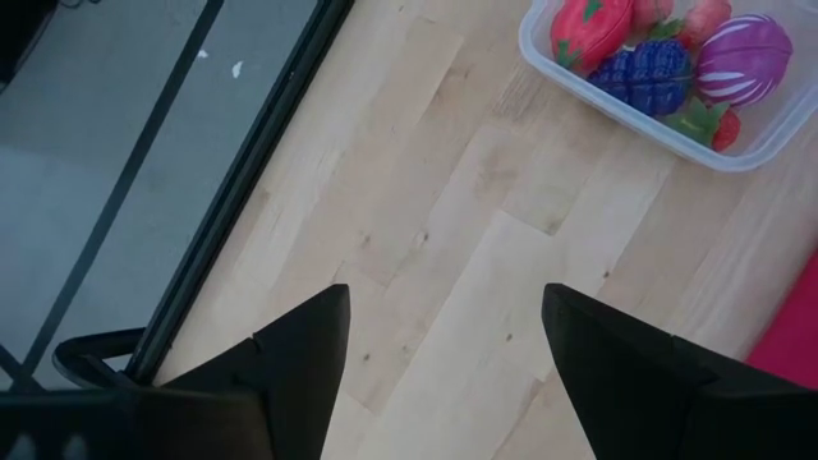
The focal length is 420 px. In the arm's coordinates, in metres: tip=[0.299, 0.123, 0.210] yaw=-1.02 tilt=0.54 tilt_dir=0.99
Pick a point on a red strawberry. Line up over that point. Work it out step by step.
Red strawberry: pixel (729, 132)
Spot straight below the gripper: (496, 295)
Gap right in the image ≈ 0.153 m
Gap up in the image ≈ 0.104 m
Image right, in the arm's axes = (cos(yaw), sin(yaw)) = (cos(-1.02), sin(-1.02)) = (0.523, -0.852)
Image up, in the arm's axes = (-sin(yaw), cos(yaw)) = (0.852, 0.523)
Move = gap right · image right + gap up · image up = 0.153 · (0.523, -0.852) + 0.104 · (0.852, 0.523) = (0.169, -0.076) m
New position = tip + move = (0.299, 0.123) + (0.169, -0.076) = (0.468, 0.047) m
Distance to move = √(0.169² + (-0.076)²) = 0.185 m
Lined up already (within 0.02 m)? 0.185 ≥ 0.02, so no
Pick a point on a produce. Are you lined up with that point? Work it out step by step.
Produce: pixel (745, 55)
Spot straight below the gripper: (496, 295)
Gap right in the image ≈ 0.155 m
Gap up in the image ≈ 0.143 m
Image right, in the arm's axes = (cos(yaw), sin(yaw)) = (cos(-1.02), sin(-1.02)) = (0.523, -0.852)
Image up, in the arm's axes = (-sin(yaw), cos(yaw)) = (0.852, 0.523)
Move = gap right · image right + gap up · image up = 0.155 · (0.523, -0.852) + 0.143 · (0.852, 0.523) = (0.203, -0.057) m
New position = tip + move = (0.299, 0.123) + (0.203, -0.057) = (0.502, 0.066) m
Distance to move = √(0.203² + (-0.057)²) = 0.211 m
Lined up (within 0.02 m)? 0.211 ≥ 0.02, so no
